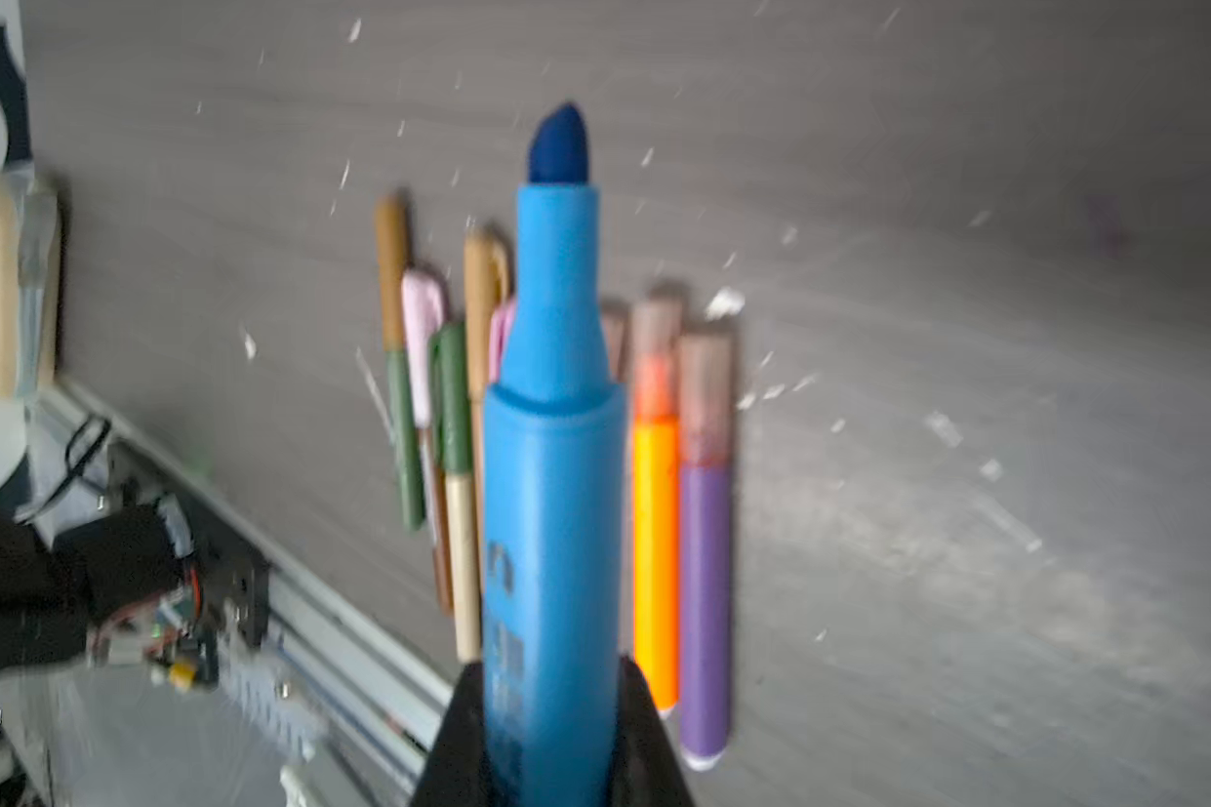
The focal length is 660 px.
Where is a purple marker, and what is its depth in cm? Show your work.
Location: (708, 342)
Edge pixels: (706, 327), (706, 770)
Span in pixels = 770 − 327 = 443 px
Real span ≈ 13.5 cm
Depth = focal length × real span / span in pixels = 660 × 13.5 / 443 = 20.1 cm
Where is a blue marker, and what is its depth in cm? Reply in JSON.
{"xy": [552, 403], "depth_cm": 6.6}
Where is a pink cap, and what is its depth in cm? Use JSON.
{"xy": [423, 298], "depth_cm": 26.4}
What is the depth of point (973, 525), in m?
0.17
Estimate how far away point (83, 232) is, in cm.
48.9
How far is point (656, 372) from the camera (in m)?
0.20
